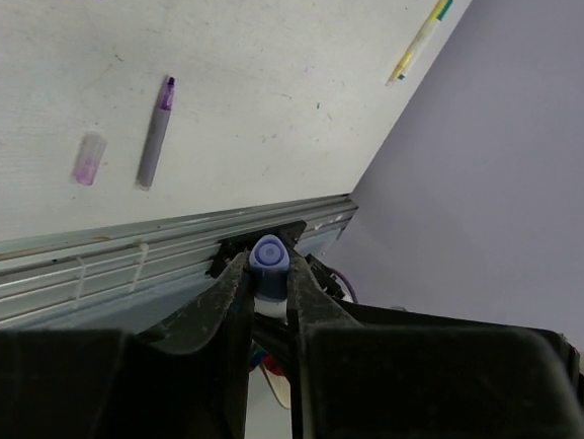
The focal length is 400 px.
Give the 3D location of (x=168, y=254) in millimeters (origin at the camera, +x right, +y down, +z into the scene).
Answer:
(-147, 42, 472)

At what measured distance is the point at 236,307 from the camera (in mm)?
93

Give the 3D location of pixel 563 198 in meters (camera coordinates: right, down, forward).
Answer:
(0.436, -0.034, 0.638)

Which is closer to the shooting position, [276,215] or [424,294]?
[276,215]

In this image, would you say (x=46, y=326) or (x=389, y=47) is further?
(x=389, y=47)

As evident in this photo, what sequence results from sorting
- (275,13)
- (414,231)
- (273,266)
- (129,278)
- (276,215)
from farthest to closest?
(414,231) → (276,215) → (129,278) → (275,13) → (273,266)

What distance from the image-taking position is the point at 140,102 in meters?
0.304

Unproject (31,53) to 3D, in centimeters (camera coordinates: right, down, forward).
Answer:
(-15.3, -9.8, 22.9)

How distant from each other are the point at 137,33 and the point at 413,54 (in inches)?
17.30

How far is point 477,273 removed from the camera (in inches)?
28.84

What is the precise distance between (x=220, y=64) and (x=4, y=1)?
6.33 inches

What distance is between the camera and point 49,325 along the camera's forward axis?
393 millimetres

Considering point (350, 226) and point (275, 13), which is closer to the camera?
point (275, 13)

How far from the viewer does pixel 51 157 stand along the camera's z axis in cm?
27.9

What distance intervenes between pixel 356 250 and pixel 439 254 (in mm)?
177

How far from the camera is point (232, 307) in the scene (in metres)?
0.093

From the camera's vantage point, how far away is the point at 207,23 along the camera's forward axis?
30.3 centimetres

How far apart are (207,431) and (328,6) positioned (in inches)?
16.05

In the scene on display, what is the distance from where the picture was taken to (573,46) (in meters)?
0.599

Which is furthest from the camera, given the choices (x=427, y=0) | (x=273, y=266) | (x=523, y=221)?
(x=523, y=221)

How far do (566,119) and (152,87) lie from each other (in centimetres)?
62.4

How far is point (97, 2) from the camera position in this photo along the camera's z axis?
0.237m

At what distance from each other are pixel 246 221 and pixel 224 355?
492 millimetres
